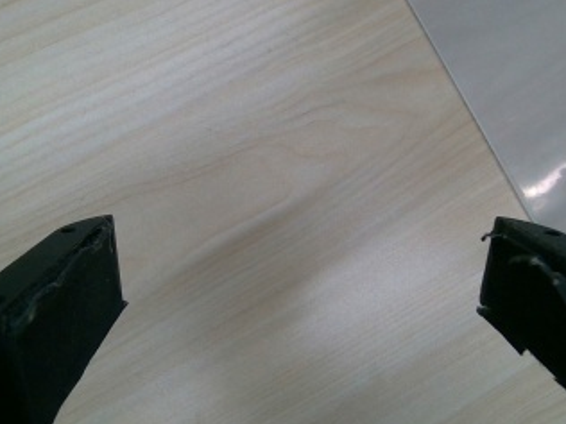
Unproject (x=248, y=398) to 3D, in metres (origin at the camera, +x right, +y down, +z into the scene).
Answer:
(-0.016, 0.083, 0.173)

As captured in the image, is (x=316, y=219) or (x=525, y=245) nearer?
(x=525, y=245)

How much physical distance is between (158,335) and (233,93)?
115 millimetres

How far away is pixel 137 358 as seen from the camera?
0.168 m

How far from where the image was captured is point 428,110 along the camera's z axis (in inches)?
7.41

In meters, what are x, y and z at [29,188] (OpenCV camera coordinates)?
(-0.113, -0.010, 0.167)

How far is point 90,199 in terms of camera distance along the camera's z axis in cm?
16.9

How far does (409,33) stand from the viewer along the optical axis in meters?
0.189

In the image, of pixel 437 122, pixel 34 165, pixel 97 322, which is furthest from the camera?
pixel 437 122

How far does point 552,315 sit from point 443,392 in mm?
127

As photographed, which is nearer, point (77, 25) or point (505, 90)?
point (77, 25)

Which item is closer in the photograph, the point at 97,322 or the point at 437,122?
the point at 97,322

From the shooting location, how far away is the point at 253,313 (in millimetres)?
175

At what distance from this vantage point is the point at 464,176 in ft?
0.618

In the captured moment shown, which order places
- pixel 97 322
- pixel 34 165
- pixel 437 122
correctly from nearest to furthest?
pixel 97 322 < pixel 34 165 < pixel 437 122

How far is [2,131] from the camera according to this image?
0.167 meters

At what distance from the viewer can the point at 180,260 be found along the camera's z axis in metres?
0.172

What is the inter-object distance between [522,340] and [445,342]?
0.108 m

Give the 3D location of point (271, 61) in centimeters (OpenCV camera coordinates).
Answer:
(-0.6, -7.1, 18.1)

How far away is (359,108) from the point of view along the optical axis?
185mm

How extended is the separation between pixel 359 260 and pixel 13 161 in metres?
0.163

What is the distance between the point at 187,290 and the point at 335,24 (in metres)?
0.143

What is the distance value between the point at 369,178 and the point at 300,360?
3.53 inches
